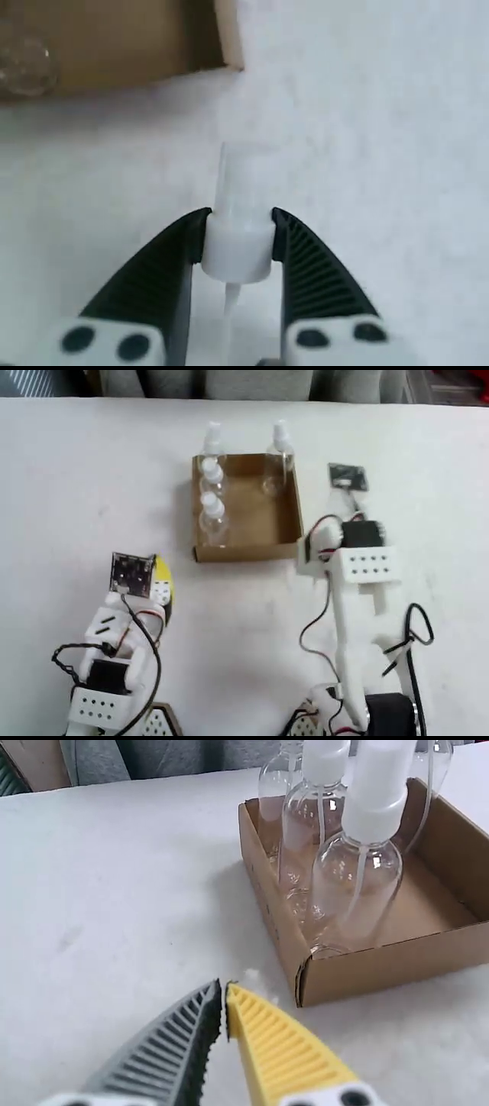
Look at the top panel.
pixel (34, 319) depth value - 9.4 inches
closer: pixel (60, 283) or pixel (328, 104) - Pixel (328, 104)
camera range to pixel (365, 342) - 3.0 inches
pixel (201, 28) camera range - 7.4 inches
